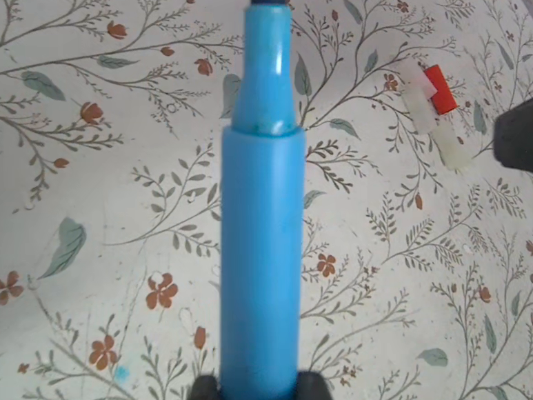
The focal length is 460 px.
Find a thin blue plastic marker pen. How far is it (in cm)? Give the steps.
Location: (262, 185)
Edge pixels: (221, 256), (300, 257)
Span in the image = √((300 - 221)² + (257 - 256)²) = 79 px
Real span ≈ 1.4 cm
Distance = focal length × real span / span in the image = 460 × 1.4 / 79 = 8.2 cm
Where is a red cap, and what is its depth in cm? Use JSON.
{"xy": [441, 99], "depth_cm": 39.0}
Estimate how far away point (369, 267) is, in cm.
30.1
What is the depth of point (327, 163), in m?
0.316
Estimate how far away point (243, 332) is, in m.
0.081
